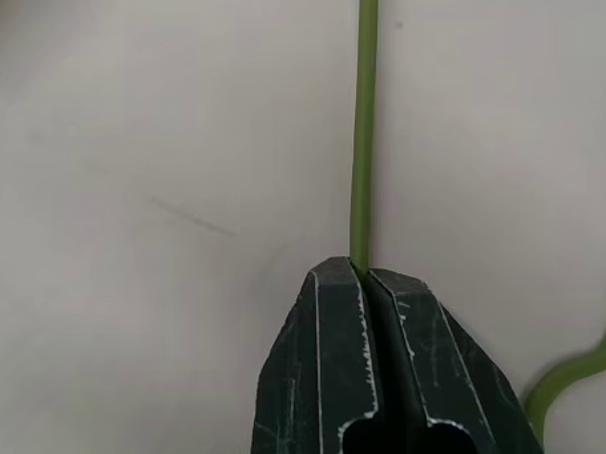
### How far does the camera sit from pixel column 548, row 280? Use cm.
That's 10.0 centimetres.

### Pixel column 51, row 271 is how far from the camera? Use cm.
Pixel column 51, row 271 sits about 11.0 centimetres away.

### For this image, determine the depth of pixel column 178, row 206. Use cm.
Roughly 11.4 centimetres from the viewpoint.

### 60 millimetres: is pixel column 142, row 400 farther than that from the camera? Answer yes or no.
yes

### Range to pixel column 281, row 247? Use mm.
It's roughly 109 millimetres from the lens.

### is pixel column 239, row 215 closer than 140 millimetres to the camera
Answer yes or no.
yes

